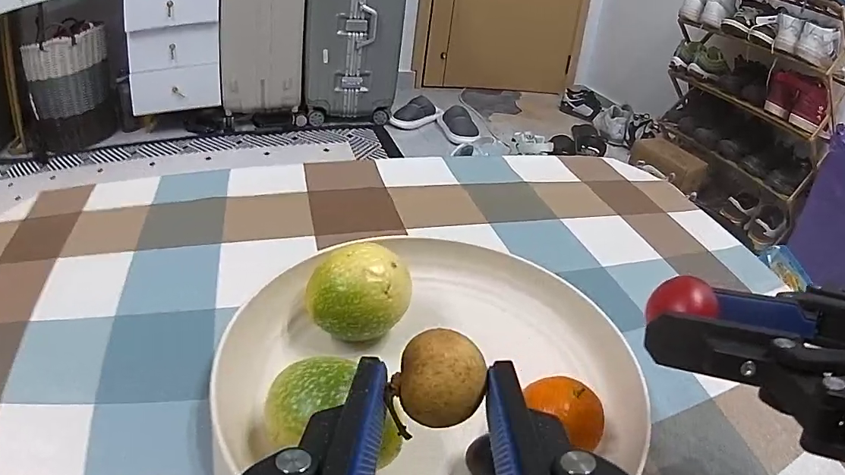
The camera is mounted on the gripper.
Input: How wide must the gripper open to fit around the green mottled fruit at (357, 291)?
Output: Roughly 0.051 meters.
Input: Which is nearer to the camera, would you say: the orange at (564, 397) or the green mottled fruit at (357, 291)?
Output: The orange.
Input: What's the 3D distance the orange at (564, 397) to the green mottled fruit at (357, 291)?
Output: Roughly 0.116 meters.
